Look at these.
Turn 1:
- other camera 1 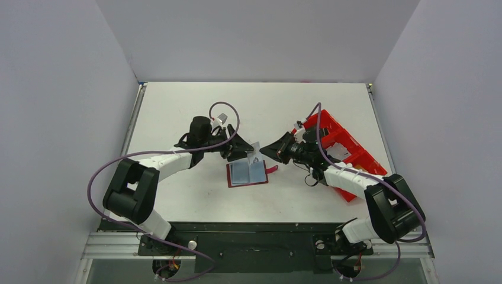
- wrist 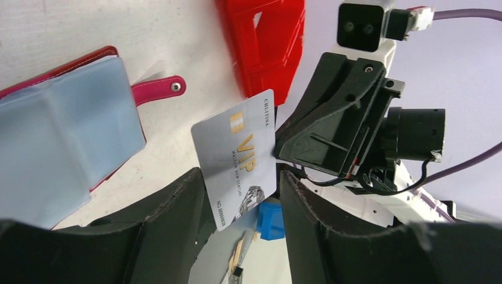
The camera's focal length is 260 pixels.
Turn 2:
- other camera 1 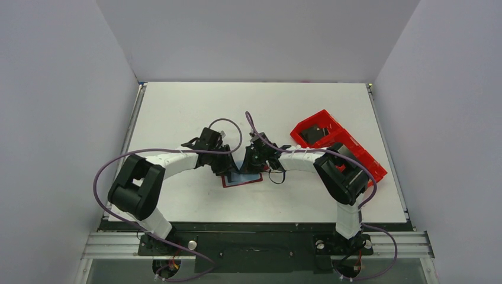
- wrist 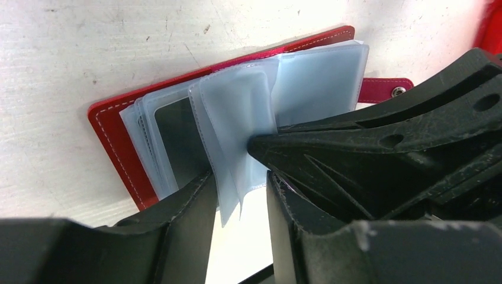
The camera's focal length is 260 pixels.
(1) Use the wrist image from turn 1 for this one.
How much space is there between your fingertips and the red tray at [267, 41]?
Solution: 364 mm
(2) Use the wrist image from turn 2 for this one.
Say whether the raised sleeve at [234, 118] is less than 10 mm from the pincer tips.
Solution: No
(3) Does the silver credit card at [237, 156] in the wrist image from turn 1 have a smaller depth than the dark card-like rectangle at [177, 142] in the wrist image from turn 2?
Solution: No
